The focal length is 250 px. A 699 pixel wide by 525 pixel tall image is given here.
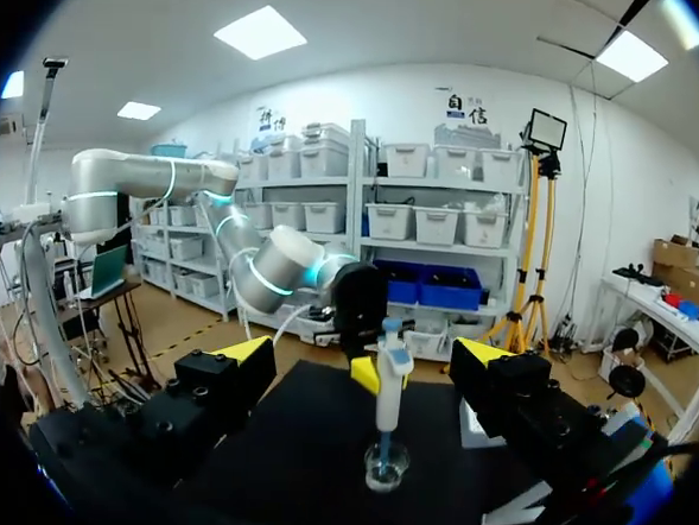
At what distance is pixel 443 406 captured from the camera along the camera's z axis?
47.0cm

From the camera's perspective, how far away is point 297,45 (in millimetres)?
1551

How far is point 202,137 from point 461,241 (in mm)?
3493

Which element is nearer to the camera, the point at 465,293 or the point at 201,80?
the point at 465,293

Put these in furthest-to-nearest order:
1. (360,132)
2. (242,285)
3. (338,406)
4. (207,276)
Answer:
1. (207,276)
2. (360,132)
3. (338,406)
4. (242,285)

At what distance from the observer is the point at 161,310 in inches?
93.20

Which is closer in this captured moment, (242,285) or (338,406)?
(242,285)

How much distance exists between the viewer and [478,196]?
5.532 ft

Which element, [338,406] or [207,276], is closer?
[338,406]

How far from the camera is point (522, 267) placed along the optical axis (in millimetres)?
1303

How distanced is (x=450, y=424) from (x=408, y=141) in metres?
2.094

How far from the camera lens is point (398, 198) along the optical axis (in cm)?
201.2

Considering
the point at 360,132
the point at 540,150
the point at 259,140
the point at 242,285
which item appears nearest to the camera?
the point at 242,285

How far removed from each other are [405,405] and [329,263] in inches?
14.22

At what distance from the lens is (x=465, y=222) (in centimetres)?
143.2

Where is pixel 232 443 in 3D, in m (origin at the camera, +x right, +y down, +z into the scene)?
(-0.232, 0.350, 0.349)

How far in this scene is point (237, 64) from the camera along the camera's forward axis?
1741mm

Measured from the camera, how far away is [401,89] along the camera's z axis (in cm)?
186.4

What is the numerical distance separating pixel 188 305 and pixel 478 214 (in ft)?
10.365

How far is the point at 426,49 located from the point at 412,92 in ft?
1.497

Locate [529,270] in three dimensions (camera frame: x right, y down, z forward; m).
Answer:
(1.559, 0.084, 1.767)

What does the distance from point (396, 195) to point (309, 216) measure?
2.452ft

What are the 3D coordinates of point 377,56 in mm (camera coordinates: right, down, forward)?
(230, -1889, 1719)
